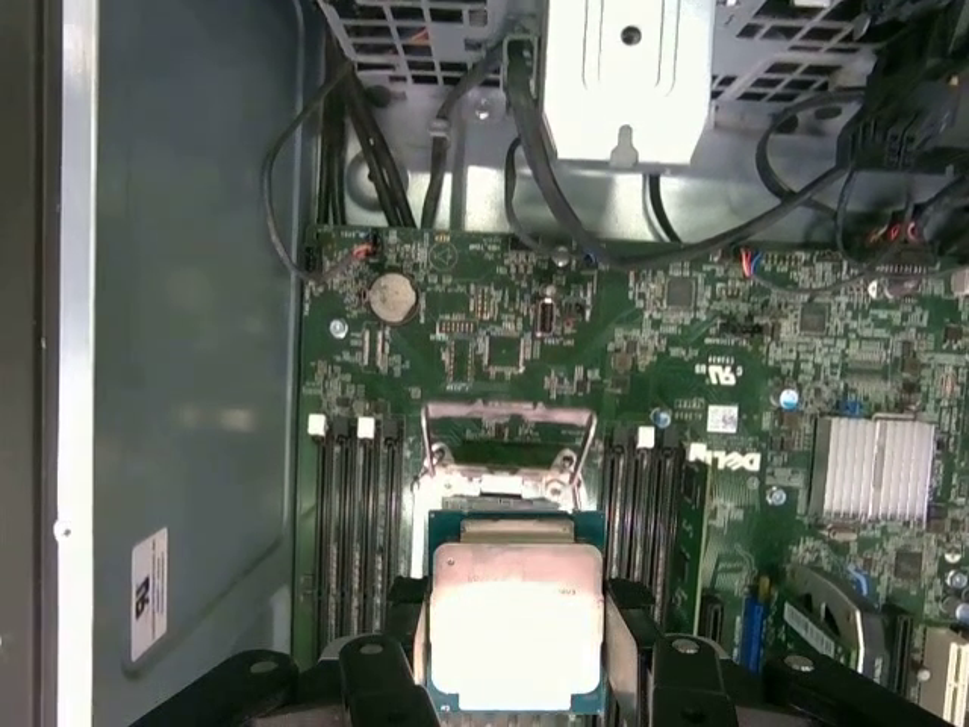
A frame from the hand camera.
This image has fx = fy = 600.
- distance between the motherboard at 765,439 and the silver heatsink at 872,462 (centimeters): 4.4
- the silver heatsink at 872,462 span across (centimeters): 4.8
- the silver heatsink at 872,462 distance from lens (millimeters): 253
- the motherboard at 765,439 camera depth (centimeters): 26.3
